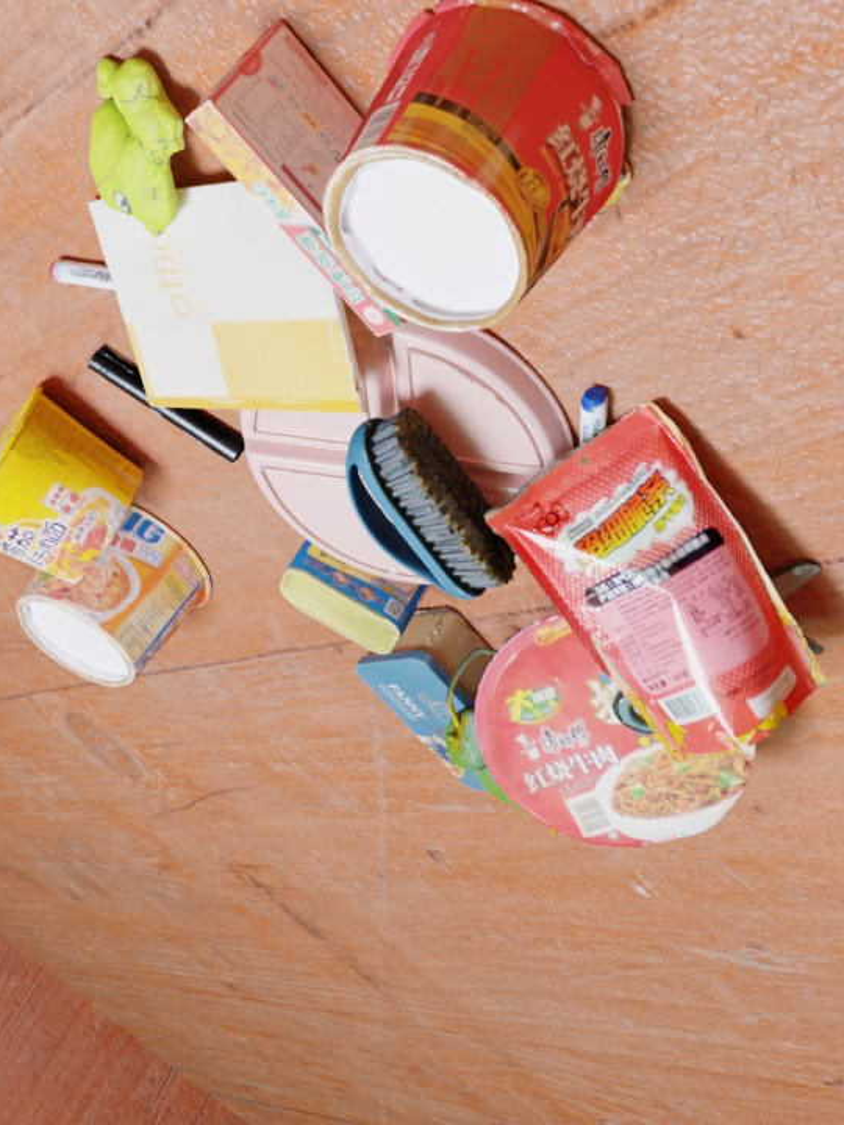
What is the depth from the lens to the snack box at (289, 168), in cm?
77.3
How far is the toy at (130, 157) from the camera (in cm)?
85.3
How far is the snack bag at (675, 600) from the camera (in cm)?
87.4
